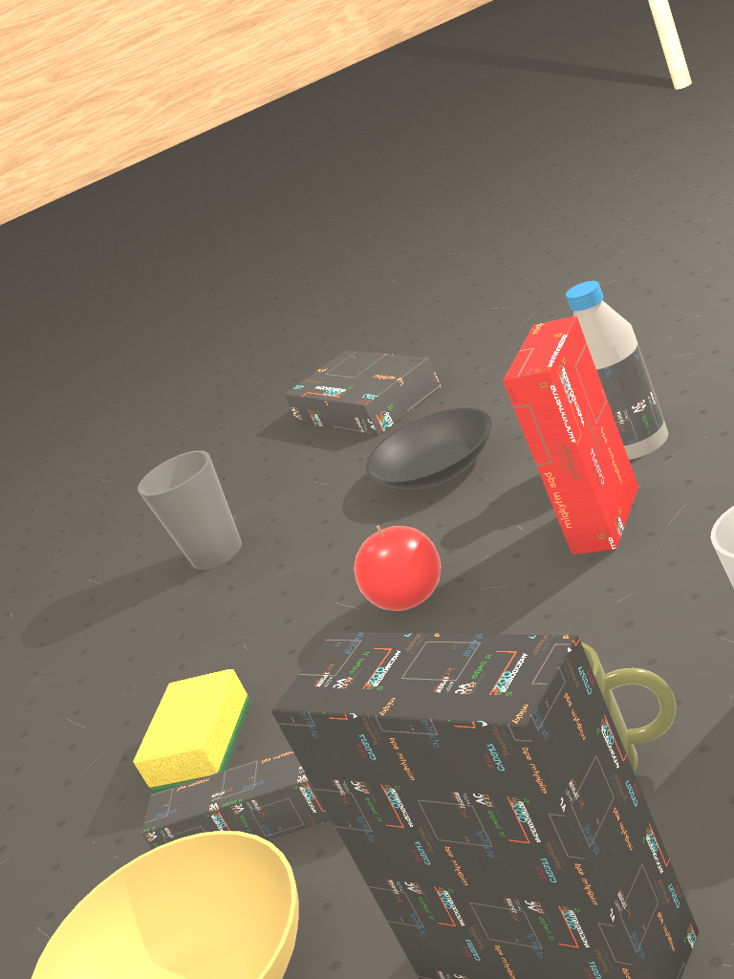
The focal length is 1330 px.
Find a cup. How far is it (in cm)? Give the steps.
Pixel: (192, 509)
Endpoints: (167, 460), (219, 564)
Apparent size = sqrt((219 - 167)^2 + (564 - 460)^2) = 116 px
Actual size ≈ 12.1 cm
Depth = focal length * actual size / apparent size = 1330 * 12.1 / 116 = 138.7 cm
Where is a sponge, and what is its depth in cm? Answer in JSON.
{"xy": [192, 730], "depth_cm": 103.7}
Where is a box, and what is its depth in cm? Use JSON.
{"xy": [489, 805], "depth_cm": 64.6}
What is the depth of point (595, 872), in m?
0.642
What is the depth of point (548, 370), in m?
1.012
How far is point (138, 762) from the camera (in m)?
1.034
